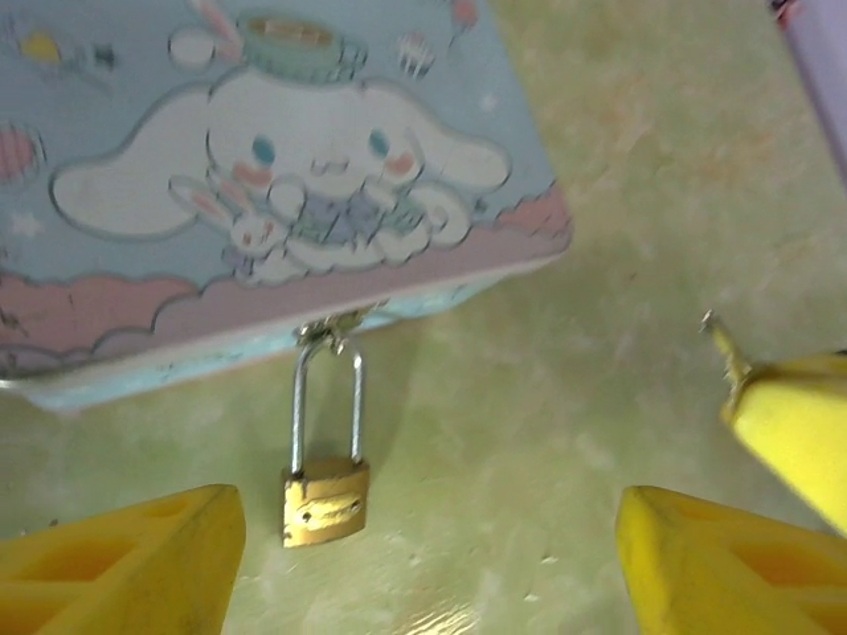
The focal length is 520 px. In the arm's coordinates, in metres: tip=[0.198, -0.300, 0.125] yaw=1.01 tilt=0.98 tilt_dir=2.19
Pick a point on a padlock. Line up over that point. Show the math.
Padlock: pixel (324, 503)
Spot straight below the gripper: (294, 491)
Offset right in the picture ~ 0.011 m
Offset up in the picture ~ -0.004 m
Picture right, in the arm's axes = (cos(yaw), sin(yaw)) = (cos(1.01), sin(1.01)) = (0.532, 0.847)
Picture up, in the arm's axes = (-sin(yaw), cos(yaw)) = (-0.847, 0.532)
Move = offset right * picture right + offset up * picture up = 0.011 * (0.532, 0.847) + (-0.004) * (-0.847, 0.532) = (0.009, 0.007) m
Goal = tip + move = (0.198, -0.300) + (0.009, 0.007) = (0.207, -0.293) m
Distance to move = sqrt(0.009**2 + 0.007**2) = 0.011 m
Already lined up (within 0.02 m)? 0.011 < 0.02, so yes
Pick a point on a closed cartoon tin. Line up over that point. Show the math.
Closed cartoon tin: pixel (265, 172)
Spot straight below the gripper: (294, 491)
Offset right in the picture ~ -0.032 m
Offset up in the picture ~ 0.076 m
Picture right, in the arm's axes = (cos(yaw), sin(yaw)) = (cos(1.01), sin(1.01)) = (0.532, 0.847)
Picture up, in the arm's axes = (-sin(yaw), cos(yaw)) = (-0.847, 0.532)
Move = offset right * picture right + offset up * picture up = -0.032 * (0.532, 0.847) + 0.076 * (-0.847, 0.532) = (-0.081, 0.013) m
Goal = tip + move = (0.198, -0.300) + (-0.081, 0.013) = (0.117, -0.287) m
Distance to move = sqrt((-0.081)**2 + 0.013**2) = 0.082 m
Already lined up (within 0.02 m)? 0.082 >= 0.02, so no
